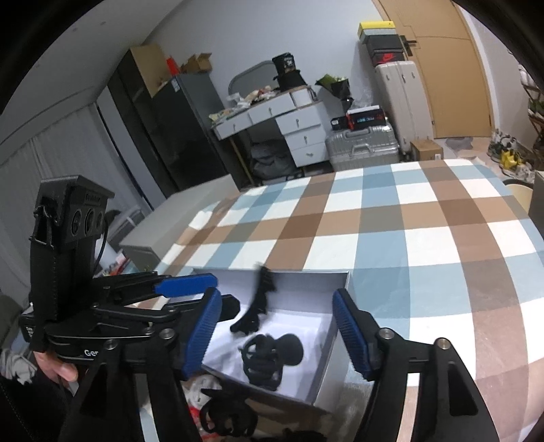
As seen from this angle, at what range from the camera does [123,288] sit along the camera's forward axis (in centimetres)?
14.0

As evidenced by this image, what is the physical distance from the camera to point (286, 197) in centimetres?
45.3

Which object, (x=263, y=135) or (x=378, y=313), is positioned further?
(x=263, y=135)

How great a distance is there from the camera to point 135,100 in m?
1.722

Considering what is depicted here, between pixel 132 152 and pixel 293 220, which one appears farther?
pixel 132 152

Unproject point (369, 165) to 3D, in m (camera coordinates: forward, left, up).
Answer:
(1.221, -0.593, 0.466)

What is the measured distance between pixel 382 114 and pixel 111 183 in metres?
3.595

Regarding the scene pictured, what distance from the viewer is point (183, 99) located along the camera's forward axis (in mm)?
1530

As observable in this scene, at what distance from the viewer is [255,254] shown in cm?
32.9

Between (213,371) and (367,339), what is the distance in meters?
0.109

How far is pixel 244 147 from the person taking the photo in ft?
6.545

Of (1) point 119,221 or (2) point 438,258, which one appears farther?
(1) point 119,221

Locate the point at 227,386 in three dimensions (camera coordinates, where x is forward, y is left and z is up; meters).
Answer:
(0.160, 0.049, -0.145)

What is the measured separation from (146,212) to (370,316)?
11.735 ft

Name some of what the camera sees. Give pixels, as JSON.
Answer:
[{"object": "long clip", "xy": [255, 306]}]

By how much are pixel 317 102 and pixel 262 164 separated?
795 mm

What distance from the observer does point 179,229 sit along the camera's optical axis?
19.91 inches

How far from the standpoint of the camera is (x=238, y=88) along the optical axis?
1.728m
